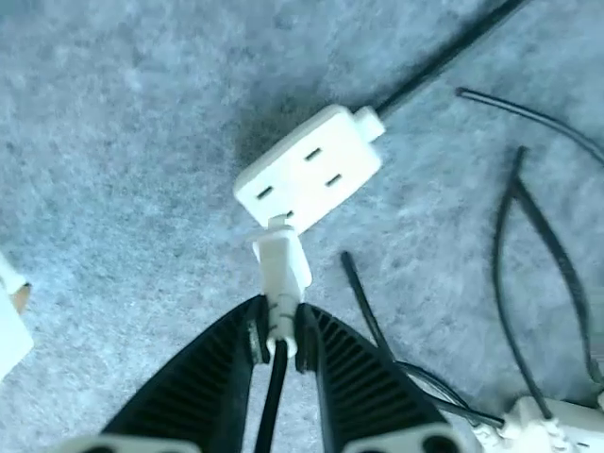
Input: So how far away from us is the point at <313, 220> in this picture?
Output: The camera is 15.7 centimeters from the point at <313, 220>.
Input: Measured from the camera, is the point at <313, 280> farther than the point at <265, 151>? True or false?
Output: true
Input: Please report the distance between the lens and the point at <273, 131>.
Output: I'd estimate 15.9 centimeters.
Input: If you measured straight from the point at <265, 151> to the point at <313, 220> with a ruler, what would you get?
Output: My estimate is 3.3 centimeters.
Input: What's the camera depth reading for the point at <372, 231>?
Output: Roughly 18.0 centimeters from the viewpoint.
Input: Guess how far the point at <587, 236> is from the lens.
Output: Depth: 18.0 centimeters.
Input: Range to the point at <554, 237>?
Output: It's about 17.6 centimeters away.
